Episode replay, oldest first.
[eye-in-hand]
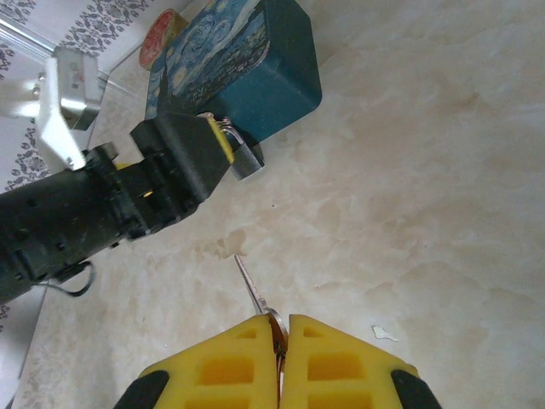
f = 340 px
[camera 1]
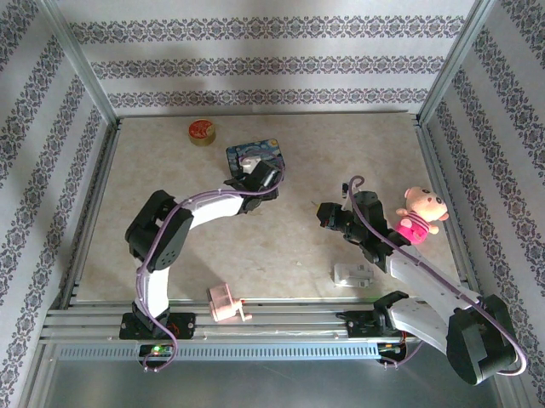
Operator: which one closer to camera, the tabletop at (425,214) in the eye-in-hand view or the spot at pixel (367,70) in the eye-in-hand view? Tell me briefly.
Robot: Closer: the tabletop at (425,214) in the eye-in-hand view
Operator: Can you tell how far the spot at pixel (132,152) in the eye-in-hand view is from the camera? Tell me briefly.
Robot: Estimated at 0.545 m.
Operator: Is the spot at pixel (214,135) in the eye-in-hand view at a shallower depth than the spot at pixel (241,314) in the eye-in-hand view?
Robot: Yes
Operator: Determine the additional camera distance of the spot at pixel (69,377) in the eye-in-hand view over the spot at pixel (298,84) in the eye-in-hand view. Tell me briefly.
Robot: That's about 0.193 m.
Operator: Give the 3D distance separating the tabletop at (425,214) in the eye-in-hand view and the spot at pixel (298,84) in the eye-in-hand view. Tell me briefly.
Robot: I'd say 0.143 m.
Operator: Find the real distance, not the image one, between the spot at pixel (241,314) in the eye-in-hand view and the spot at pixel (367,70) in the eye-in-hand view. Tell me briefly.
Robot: It's about 0.227 m.
